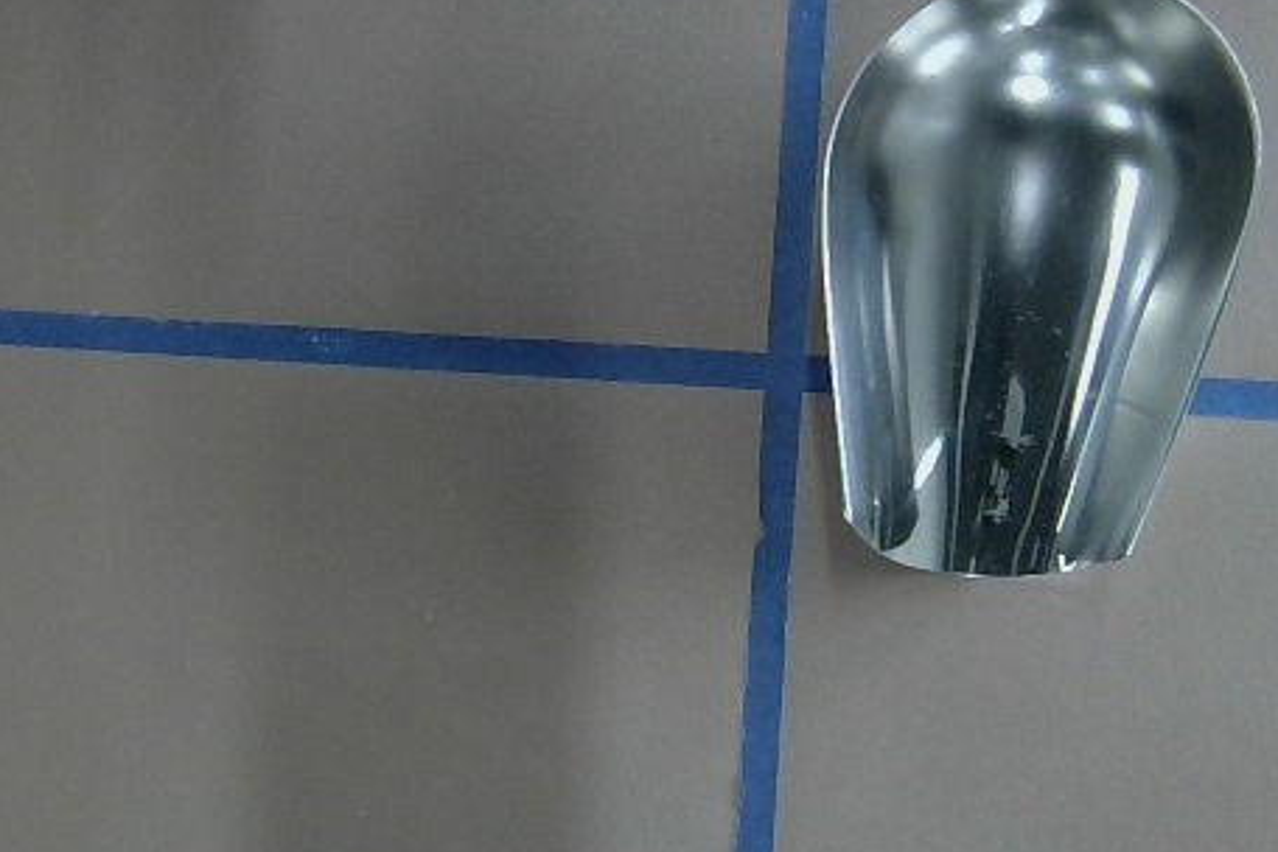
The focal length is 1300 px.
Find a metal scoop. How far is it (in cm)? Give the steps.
Position in the image: (1043, 267)
Opposite edges: (838, 104), (1251, 196)
Size in the image = √((1251 − 838)² + (196 − 104)²) = 423 px
Actual size ≈ 9.5 cm
Distance = focal length × actual size ÷ size in the image = 1300 × 9.5 ÷ 423 = 29.2 cm
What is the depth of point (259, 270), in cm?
35.5
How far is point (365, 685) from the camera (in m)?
0.350
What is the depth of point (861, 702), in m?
0.339
